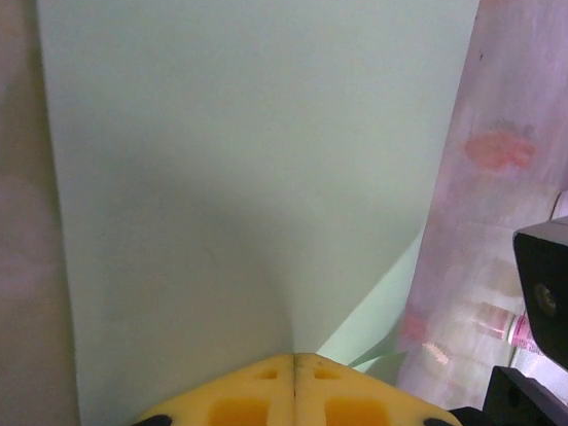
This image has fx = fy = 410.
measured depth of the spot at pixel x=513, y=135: 21.4cm
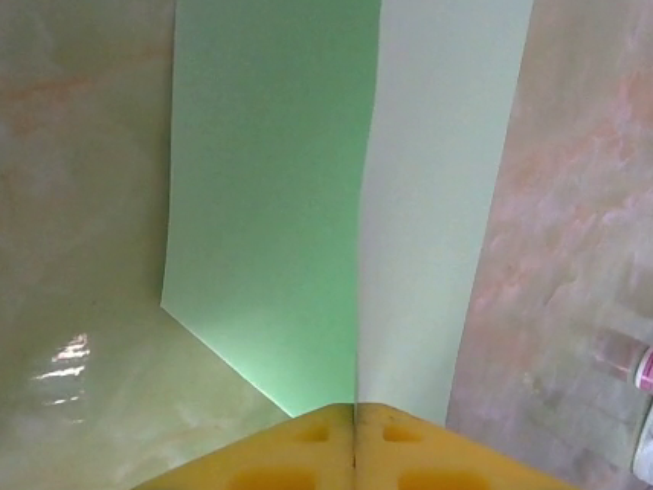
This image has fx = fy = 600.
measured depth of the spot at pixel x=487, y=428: 22.9cm
